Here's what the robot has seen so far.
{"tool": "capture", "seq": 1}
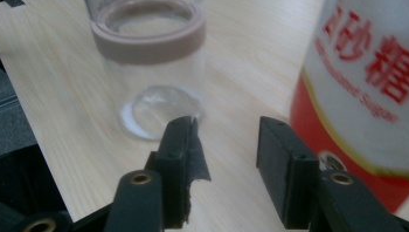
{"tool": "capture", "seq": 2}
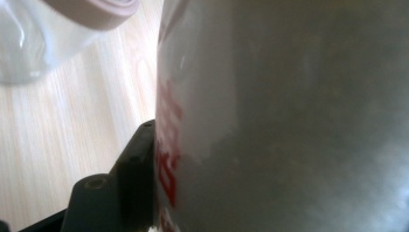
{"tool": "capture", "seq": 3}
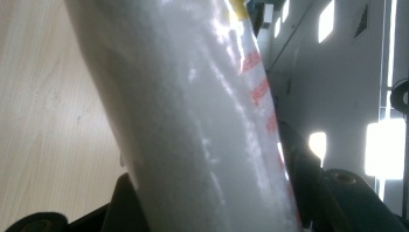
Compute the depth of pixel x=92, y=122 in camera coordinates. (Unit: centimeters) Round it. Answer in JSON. {"estimate_cm": 37}
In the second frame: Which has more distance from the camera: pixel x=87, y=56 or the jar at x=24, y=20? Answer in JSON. {"estimate": "pixel x=87, y=56"}
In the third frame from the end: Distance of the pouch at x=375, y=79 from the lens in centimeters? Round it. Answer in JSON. {"estimate_cm": 11}
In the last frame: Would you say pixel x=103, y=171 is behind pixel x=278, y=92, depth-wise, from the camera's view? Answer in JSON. {"estimate": false}
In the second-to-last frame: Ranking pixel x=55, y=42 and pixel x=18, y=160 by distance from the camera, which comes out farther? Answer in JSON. {"estimate": "pixel x=55, y=42"}
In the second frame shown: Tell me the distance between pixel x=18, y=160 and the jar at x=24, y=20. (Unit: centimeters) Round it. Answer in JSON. {"estimate_cm": 10}
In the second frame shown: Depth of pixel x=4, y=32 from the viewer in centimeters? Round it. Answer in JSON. {"estimate_cm": 16}
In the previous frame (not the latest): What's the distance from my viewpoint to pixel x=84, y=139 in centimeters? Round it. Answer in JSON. {"estimate_cm": 19}
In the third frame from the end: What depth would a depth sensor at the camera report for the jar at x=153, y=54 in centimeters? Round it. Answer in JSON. {"estimate_cm": 15}
